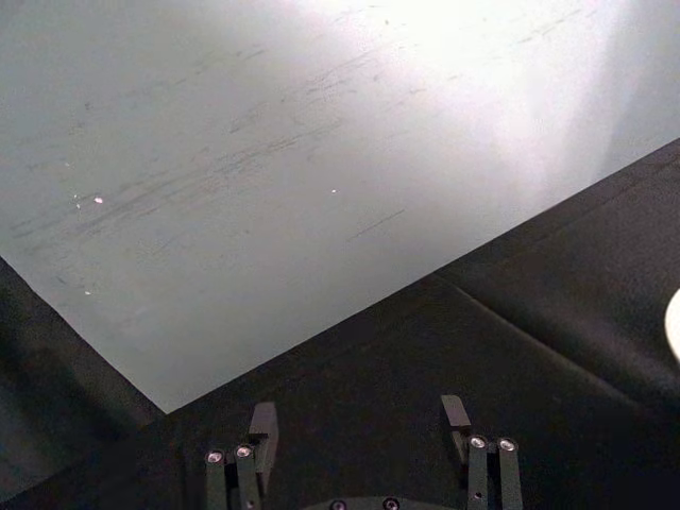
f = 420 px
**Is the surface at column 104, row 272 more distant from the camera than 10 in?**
yes

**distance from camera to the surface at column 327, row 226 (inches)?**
~28.2 in

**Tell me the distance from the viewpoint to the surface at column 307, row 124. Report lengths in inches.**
~25.7 in

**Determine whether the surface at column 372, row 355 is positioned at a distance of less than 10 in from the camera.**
no

